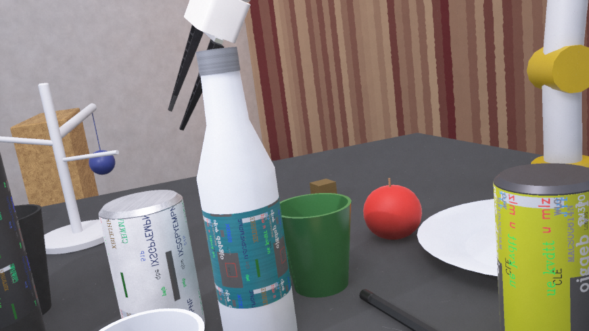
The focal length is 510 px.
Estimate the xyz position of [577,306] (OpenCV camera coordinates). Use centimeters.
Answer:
(17.9, 8.9, 32.0)

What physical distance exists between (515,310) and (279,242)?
0.171m

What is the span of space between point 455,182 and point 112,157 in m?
0.566

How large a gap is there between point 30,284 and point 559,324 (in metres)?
0.406

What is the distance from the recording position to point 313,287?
0.463 metres

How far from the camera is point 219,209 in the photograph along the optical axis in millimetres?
365

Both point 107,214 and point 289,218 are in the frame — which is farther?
point 289,218

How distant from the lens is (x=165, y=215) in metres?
0.389

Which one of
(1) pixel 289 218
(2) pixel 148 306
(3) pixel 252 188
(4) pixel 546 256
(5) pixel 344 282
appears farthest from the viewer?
(5) pixel 344 282

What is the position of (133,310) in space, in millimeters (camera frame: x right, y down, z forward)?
(-126, 114, 396)

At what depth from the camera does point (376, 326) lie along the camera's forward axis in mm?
406

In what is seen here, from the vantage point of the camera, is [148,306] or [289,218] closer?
[148,306]

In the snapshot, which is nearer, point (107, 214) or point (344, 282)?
point (107, 214)

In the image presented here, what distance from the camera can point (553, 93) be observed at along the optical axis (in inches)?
25.77

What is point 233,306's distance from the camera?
1.254 ft

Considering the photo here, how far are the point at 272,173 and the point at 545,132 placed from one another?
1.533 feet

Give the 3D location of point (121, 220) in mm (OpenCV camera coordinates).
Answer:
(-129, 41, 378)

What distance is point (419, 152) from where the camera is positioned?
39.52 inches

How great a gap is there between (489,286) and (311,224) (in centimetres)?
16.7

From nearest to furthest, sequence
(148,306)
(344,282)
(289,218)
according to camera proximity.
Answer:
1. (148,306)
2. (289,218)
3. (344,282)

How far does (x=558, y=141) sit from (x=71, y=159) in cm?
65.0

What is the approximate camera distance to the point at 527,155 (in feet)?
2.854

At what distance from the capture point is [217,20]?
583 millimetres
